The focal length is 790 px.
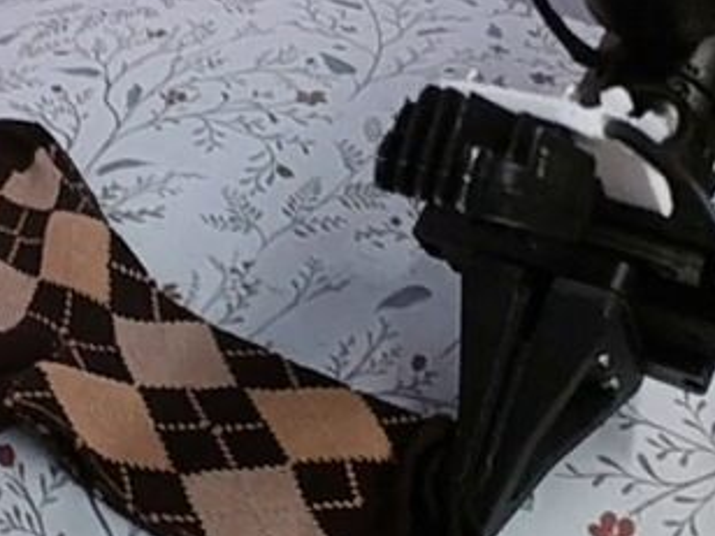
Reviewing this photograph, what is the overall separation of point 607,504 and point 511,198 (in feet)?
0.462

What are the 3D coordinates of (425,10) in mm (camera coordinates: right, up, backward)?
(50, 193, -569)

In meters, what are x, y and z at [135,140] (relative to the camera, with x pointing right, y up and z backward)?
(-0.110, 0.065, -0.381)

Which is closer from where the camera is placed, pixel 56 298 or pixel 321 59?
pixel 56 298

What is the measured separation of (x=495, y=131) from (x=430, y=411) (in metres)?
0.139

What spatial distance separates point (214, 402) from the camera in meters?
0.250

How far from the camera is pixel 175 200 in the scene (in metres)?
0.346

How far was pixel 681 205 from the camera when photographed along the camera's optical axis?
0.668 feet

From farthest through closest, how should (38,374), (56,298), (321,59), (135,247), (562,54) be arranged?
(562,54), (321,59), (135,247), (56,298), (38,374)

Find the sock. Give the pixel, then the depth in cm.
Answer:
[147,400], 24.7 cm

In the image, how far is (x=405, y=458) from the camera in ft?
0.788

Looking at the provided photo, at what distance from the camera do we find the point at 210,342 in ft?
0.884

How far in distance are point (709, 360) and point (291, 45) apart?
1.136 ft

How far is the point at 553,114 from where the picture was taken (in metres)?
0.159

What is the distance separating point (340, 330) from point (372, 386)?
3.0 centimetres

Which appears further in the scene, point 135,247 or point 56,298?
point 135,247

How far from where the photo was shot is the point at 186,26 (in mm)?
497

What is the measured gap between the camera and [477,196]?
15.0 centimetres
